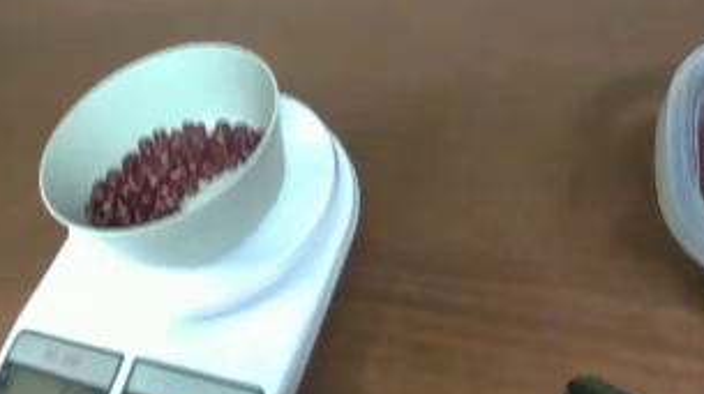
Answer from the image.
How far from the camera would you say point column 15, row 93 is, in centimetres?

55.1

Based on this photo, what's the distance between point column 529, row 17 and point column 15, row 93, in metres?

0.378

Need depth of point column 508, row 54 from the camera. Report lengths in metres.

0.441

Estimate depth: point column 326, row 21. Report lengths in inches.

19.9

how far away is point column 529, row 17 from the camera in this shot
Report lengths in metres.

0.457

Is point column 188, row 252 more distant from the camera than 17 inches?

nope

